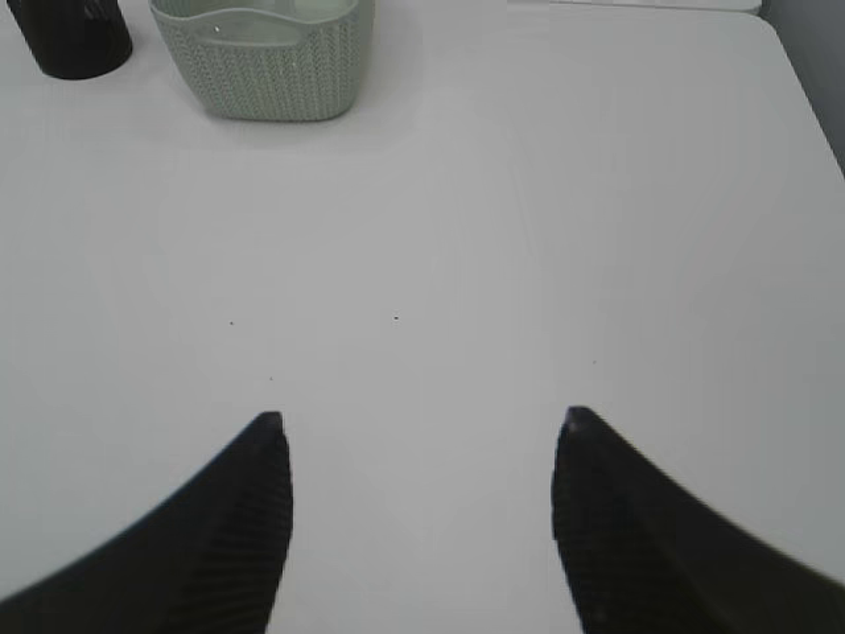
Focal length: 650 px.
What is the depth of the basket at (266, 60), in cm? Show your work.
True size ≈ 13.7 cm
Opposite edges: (174, 60), (365, 60)
Size in pixels = 365 − 174 = 191 px
Depth = focal length × true size ÷ size in pixels = 650 × 13.7 ÷ 191 = 46.6 cm
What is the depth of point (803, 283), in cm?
42.6
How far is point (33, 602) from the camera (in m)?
0.06
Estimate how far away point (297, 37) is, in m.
0.44
